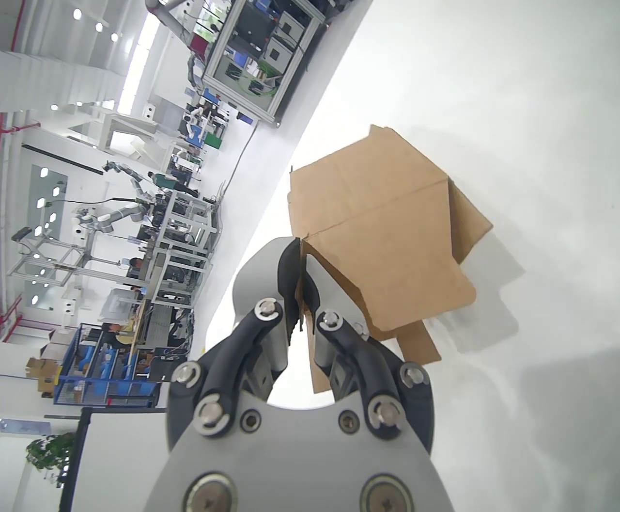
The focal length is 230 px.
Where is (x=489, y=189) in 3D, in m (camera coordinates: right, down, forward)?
(0.125, -0.046, 0.148)

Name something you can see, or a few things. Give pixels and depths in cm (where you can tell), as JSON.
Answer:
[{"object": "carton", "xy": [387, 233]}, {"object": "table", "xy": [484, 97], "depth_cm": 16.4}]

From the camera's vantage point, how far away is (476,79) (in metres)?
0.172

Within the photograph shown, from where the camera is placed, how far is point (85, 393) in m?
3.765

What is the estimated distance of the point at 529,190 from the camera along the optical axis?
12.9 centimetres

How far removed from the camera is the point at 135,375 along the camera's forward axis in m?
4.114

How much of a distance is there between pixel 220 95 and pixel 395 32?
2762 mm

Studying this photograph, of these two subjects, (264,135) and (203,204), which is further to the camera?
(203,204)

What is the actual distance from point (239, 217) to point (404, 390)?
2.994 m

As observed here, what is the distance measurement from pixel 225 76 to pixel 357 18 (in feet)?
4.350

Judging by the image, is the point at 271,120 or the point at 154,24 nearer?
the point at 271,120

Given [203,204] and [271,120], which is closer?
[271,120]

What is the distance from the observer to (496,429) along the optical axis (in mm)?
113

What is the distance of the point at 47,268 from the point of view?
337.3 cm

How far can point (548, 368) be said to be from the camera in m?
0.103

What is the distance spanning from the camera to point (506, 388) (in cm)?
11.5

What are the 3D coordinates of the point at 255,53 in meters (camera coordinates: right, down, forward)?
(-0.526, -2.340, 2.529)

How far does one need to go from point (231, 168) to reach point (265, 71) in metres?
1.839
